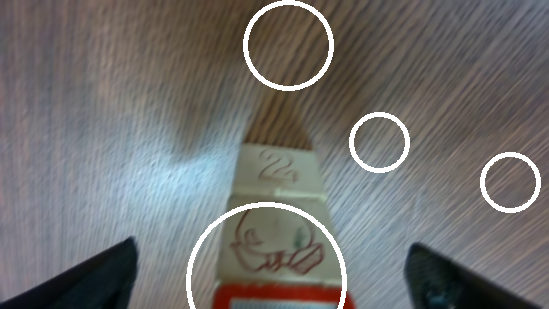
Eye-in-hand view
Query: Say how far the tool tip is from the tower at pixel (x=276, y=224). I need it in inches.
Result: 0.8 inches
